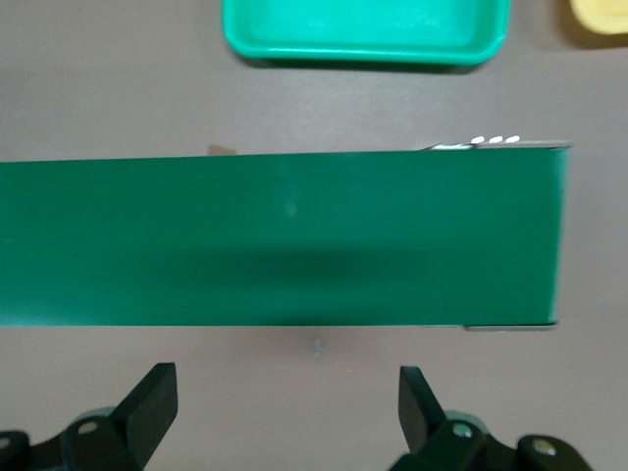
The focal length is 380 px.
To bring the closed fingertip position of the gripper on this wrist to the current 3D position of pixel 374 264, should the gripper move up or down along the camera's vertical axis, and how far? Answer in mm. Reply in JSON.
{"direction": "up", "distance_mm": 37}

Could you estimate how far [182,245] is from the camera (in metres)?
0.326

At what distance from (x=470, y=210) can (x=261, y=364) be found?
0.888 feet

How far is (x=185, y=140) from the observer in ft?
1.258

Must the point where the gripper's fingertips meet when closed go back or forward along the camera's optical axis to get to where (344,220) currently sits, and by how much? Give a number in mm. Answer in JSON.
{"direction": "forward", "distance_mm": 154}

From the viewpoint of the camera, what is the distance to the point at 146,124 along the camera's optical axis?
38.3 cm

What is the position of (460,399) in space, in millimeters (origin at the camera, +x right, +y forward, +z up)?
(158, 414, -179)

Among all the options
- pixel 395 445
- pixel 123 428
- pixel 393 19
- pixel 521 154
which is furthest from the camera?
pixel 395 445

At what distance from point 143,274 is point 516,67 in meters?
0.393

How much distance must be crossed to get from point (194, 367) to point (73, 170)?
239 millimetres

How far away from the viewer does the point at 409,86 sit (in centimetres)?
36.5

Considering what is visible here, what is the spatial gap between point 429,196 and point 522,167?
78 mm

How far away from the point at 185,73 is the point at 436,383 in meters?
0.415

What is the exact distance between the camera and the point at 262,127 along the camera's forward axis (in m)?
0.378

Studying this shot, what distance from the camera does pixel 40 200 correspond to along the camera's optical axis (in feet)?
1.063

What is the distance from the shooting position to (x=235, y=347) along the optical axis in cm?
41.7

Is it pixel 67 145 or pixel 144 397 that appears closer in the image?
pixel 144 397

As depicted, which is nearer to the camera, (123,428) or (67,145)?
(123,428)

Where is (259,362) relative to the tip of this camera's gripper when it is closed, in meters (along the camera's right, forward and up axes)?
(-0.052, 0.255, -0.079)

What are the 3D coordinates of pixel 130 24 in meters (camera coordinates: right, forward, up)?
(-0.182, 0.368, 0.209)

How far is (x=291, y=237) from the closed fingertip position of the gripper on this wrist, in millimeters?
168

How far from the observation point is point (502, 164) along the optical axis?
306 mm

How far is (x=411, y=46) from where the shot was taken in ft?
1.150

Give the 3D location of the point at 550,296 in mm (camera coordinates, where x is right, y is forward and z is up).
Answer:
(202, 325, -52)

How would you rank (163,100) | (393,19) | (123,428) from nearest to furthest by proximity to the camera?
(123,428) < (393,19) < (163,100)

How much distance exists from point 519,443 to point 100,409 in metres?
0.478

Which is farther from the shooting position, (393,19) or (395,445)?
(395,445)
